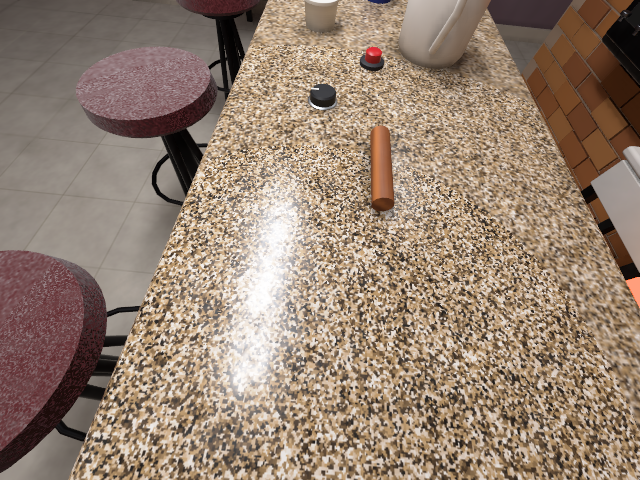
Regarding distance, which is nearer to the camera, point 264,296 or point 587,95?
point 264,296

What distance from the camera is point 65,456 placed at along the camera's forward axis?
3.367 feet

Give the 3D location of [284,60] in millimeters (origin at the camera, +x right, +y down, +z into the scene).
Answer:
(-103, -522, 749)

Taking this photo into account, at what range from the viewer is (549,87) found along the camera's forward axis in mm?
2041

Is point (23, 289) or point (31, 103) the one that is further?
point (31, 103)

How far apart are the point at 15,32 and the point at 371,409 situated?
166.51 inches

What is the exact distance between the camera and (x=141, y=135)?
2.798 feet

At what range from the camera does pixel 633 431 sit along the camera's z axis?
357mm

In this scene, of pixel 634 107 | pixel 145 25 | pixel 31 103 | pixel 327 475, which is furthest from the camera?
pixel 145 25

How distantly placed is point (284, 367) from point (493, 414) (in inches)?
11.73

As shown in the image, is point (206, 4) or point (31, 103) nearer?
point (206, 4)

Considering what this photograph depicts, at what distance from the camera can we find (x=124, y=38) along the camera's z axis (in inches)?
98.05

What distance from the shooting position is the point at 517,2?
2.659m

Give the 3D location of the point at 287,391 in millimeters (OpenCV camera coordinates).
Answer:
(-45, 210, 357)

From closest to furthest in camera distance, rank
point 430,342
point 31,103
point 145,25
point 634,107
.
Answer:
1. point 430,342
2. point 634,107
3. point 31,103
4. point 145,25

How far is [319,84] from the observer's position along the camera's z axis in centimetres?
65.5

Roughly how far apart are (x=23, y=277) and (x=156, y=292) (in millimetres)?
411

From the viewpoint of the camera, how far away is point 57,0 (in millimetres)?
2773

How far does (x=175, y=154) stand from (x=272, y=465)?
1.188 m

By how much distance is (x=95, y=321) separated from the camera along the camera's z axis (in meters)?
0.551

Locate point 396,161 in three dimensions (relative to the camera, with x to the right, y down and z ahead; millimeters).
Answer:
(172, -176, 579)

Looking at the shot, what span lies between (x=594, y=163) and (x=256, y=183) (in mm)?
2196

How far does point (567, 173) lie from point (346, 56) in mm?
658
